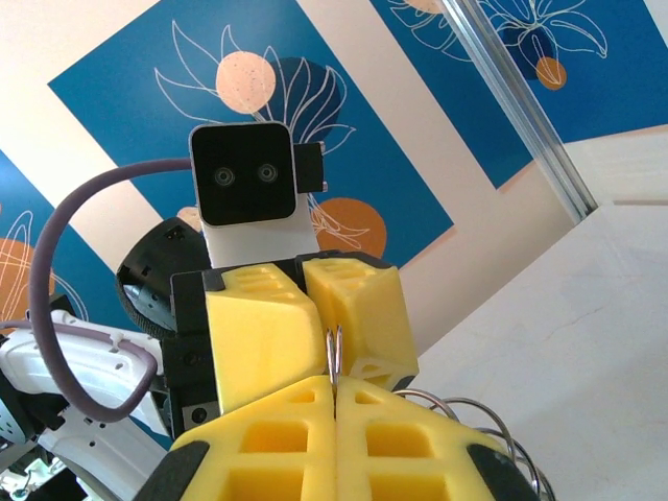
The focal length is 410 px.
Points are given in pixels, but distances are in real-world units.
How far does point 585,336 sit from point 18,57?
3.049 feet

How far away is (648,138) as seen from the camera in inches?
23.95

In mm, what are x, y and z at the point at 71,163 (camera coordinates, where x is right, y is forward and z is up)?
(-431, 673, 144)

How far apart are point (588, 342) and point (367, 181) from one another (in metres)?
0.43

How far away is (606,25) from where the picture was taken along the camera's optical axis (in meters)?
0.55

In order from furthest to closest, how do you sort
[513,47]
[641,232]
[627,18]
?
[513,47]
[641,232]
[627,18]

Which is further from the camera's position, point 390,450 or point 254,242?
point 254,242

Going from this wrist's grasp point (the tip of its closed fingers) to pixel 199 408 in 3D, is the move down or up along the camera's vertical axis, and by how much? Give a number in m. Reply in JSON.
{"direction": "down", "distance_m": 0.029}

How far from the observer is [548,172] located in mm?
803

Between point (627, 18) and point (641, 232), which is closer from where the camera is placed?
point (627, 18)

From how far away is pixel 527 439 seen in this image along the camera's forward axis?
0.45m

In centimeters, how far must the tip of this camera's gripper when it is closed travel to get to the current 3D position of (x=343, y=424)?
2.4

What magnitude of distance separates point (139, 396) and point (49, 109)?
23.88 inches

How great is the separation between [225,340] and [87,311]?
720 millimetres

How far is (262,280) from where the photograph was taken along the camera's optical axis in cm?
12.6

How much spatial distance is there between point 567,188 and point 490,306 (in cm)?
29.9

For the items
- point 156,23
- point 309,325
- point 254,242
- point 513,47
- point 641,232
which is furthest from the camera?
point 513,47

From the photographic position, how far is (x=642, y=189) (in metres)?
0.68

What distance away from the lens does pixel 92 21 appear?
2.150ft

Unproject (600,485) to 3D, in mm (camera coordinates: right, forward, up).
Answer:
(243, 367, -213)

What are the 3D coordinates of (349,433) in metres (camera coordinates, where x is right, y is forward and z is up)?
(0.003, 0.067, -0.030)

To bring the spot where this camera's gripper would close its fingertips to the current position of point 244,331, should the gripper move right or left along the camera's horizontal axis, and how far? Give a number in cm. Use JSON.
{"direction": "left", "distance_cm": 2.4}

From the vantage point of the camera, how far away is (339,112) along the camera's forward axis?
73.5 centimetres

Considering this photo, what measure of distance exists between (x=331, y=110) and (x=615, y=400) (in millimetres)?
591

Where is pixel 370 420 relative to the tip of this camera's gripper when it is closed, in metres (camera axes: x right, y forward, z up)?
(0.005, -0.023, 0.004)

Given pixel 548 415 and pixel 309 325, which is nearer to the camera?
pixel 309 325

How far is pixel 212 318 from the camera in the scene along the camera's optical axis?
0.11 meters
